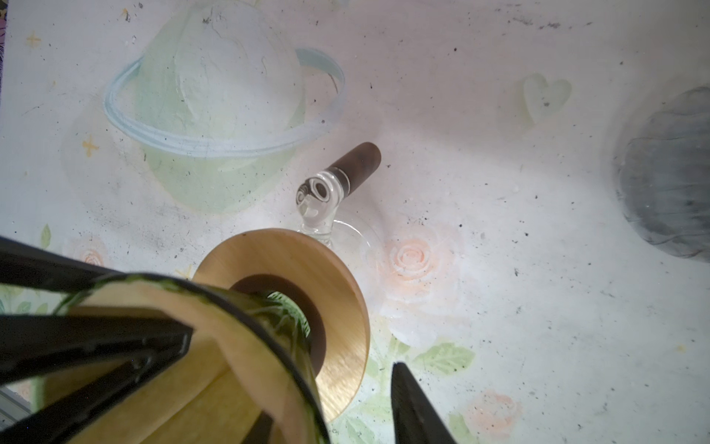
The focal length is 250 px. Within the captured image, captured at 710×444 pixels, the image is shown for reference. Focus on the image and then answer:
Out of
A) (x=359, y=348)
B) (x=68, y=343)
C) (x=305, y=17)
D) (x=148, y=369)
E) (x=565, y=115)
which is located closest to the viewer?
(x=68, y=343)

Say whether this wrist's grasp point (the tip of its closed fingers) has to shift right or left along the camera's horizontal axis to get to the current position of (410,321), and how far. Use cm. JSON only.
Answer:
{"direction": "right", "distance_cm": 6.0}

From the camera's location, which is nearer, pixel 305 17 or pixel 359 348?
pixel 359 348

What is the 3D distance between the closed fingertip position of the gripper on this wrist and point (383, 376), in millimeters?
173

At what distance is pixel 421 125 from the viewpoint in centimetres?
21.5

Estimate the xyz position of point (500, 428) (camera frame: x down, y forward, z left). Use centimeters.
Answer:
(16.5, 22.7, -13.9)

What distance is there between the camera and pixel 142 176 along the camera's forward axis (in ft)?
0.92

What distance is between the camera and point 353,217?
0.771 ft

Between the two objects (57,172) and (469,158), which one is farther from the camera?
(57,172)

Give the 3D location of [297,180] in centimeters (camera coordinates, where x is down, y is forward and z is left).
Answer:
(-5.0, 24.3, 5.0)

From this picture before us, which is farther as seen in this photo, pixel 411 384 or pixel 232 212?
pixel 232 212

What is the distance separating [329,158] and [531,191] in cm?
17.4

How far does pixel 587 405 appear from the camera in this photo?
0.689ft

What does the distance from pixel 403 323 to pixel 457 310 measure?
0.05 metres

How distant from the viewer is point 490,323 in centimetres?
22.0

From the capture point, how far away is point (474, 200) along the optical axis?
21.2cm

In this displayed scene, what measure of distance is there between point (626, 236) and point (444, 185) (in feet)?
0.46

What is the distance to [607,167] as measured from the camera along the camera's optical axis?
19.1 cm

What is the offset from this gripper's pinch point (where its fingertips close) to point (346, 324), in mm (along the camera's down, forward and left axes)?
(-11, 22, 0)

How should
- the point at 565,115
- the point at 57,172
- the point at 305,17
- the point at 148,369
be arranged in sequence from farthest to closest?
1. the point at 57,172
2. the point at 305,17
3. the point at 565,115
4. the point at 148,369

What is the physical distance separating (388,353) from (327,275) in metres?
0.16

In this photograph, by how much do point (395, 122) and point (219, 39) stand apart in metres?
0.19

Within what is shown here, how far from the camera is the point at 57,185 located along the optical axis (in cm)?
30.8

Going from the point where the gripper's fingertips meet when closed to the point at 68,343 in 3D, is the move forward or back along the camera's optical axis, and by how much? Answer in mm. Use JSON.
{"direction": "back", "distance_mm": 30}

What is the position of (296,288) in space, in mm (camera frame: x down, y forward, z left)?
(24, 119, 25)

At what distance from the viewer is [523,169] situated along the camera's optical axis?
7.97 inches

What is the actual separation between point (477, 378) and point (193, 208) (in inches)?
12.79
